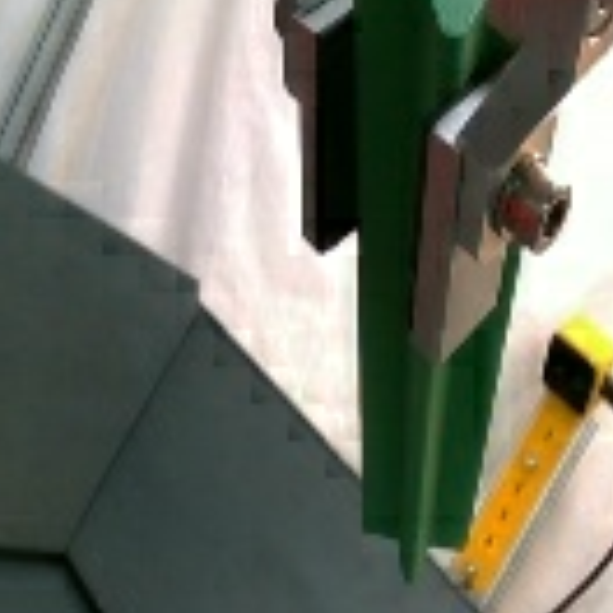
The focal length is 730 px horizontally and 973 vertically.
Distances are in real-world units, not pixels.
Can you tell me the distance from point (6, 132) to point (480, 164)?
991 mm

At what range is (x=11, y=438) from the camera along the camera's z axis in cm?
50.2

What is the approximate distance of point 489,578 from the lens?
1.834 ft

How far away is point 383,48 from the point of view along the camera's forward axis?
0.12 meters

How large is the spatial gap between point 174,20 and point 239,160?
18.8cm

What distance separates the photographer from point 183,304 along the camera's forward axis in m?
0.67

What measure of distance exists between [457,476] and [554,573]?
0.46 m

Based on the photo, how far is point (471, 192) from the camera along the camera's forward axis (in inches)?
4.25

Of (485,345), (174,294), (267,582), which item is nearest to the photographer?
(485,345)

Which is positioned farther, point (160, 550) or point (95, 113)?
point (95, 113)

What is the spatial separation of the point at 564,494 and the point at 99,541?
0.37 metres

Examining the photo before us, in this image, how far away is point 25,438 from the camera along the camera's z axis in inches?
20.09

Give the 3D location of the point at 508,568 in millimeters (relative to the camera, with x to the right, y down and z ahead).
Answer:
(165, 160, 572)

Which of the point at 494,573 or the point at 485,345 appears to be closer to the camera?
the point at 485,345

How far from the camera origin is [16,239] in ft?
1.74

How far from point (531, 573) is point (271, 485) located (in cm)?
22.2

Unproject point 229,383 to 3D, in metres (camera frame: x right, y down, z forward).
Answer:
(-0.065, 0.050, 0.625)

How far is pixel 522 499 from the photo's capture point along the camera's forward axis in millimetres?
560

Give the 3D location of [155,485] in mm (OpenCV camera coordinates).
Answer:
(-116, 104, 561)

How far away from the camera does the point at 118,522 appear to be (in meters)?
0.54

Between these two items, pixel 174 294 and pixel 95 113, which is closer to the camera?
pixel 174 294

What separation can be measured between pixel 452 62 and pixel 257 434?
1.628 feet

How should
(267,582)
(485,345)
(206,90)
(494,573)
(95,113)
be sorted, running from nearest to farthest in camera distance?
(485,345)
(267,582)
(494,573)
(206,90)
(95,113)
